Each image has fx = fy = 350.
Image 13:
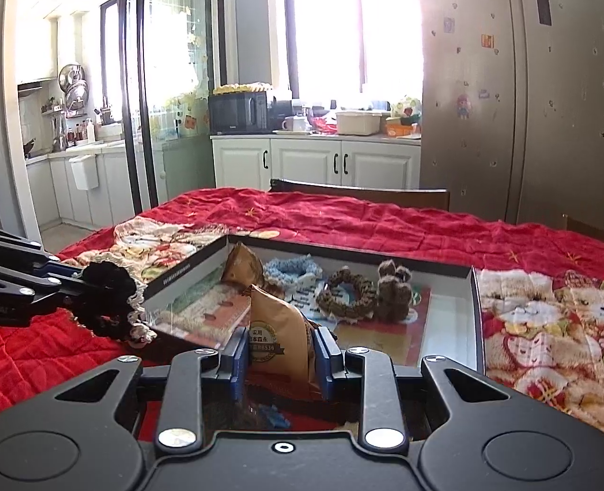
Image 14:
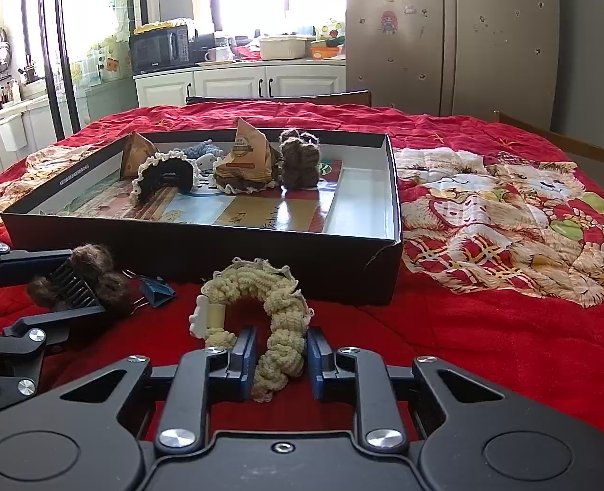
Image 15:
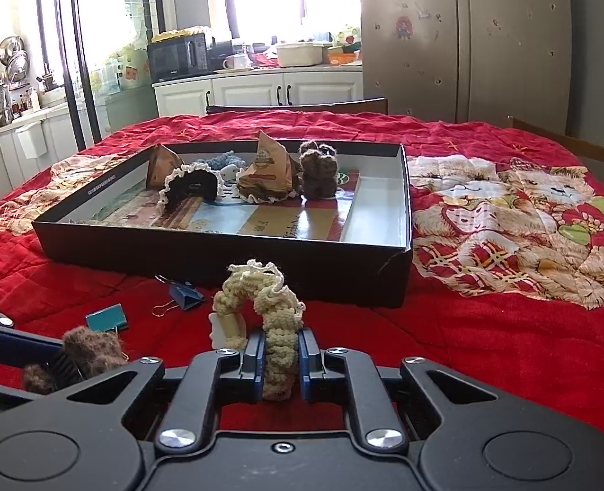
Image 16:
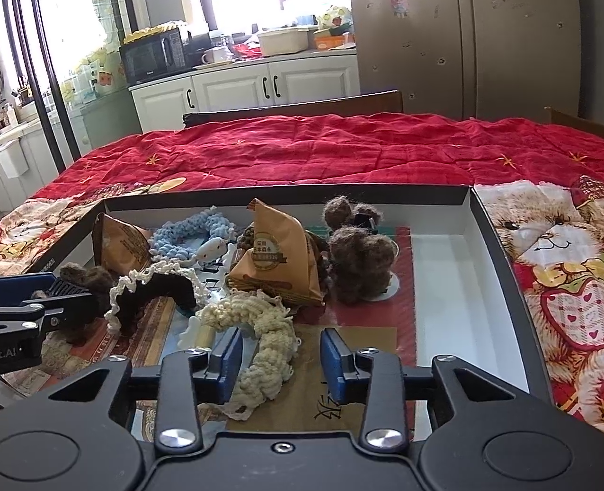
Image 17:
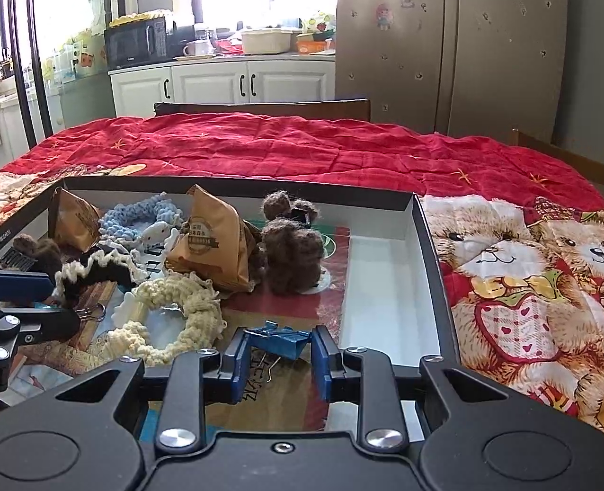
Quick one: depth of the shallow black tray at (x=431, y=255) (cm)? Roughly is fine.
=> 19 centimeters, roughly.
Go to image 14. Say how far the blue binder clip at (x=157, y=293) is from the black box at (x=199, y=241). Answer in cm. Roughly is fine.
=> ~4 centimeters
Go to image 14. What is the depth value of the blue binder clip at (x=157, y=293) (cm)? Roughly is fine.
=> Its depth is about 19 centimeters.
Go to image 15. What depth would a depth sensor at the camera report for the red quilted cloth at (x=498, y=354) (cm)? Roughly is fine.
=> About 17 centimeters.
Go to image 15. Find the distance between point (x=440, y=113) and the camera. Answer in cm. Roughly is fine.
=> 130 centimeters from the camera.
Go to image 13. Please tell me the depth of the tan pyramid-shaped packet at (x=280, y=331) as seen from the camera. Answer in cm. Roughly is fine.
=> 14 centimeters or so.
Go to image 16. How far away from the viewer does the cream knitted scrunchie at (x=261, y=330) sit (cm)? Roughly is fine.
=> The depth is 17 centimeters.
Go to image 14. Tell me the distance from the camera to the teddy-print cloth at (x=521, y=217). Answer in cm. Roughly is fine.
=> About 28 centimeters from the camera.
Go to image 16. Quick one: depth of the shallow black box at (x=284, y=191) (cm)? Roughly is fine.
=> Roughly 26 centimeters from the viewpoint.
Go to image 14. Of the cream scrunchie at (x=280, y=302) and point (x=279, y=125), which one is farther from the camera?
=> Point (x=279, y=125) is more distant.
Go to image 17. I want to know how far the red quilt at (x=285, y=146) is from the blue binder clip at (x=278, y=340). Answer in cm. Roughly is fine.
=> They're about 31 centimeters apart.
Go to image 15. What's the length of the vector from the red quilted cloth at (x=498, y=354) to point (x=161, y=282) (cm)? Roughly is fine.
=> Approximately 23 centimeters.
